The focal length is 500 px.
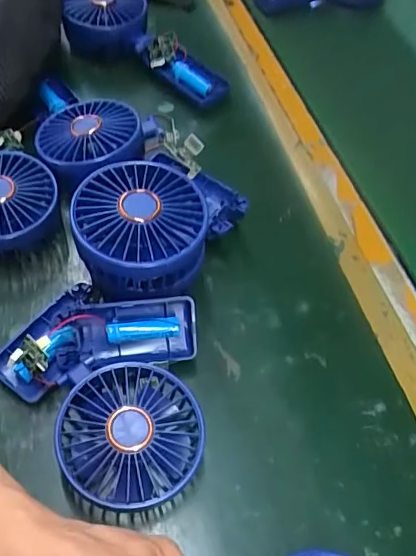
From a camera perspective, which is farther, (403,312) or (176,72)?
(176,72)

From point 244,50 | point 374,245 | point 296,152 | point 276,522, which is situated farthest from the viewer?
point 244,50

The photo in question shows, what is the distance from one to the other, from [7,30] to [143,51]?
140 millimetres

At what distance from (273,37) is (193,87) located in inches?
9.31

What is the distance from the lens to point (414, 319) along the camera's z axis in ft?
1.32

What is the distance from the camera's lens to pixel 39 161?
40.0 centimetres

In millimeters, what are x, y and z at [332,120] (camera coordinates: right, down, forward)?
(187, -235, 801)

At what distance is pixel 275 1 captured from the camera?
651mm

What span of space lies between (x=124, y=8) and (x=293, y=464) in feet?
1.57

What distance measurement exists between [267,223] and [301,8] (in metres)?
0.37

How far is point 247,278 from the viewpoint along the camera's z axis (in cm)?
40.6

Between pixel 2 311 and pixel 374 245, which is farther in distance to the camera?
pixel 374 245

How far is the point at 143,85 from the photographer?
1.786ft

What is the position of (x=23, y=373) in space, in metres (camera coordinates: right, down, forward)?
(-0.125, 0.065, 0.330)

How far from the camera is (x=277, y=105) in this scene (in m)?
0.53

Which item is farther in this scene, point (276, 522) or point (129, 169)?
point (129, 169)

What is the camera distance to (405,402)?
36.1 centimetres

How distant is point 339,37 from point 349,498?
0.61 metres

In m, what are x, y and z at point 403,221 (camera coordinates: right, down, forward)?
(0.325, -0.092, 0.878)

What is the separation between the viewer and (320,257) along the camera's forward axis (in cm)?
42.7

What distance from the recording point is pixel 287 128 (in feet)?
1.68

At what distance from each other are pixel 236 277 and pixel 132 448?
176 millimetres

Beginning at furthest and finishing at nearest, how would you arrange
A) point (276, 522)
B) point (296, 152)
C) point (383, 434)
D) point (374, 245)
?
point (296, 152) → point (374, 245) → point (383, 434) → point (276, 522)
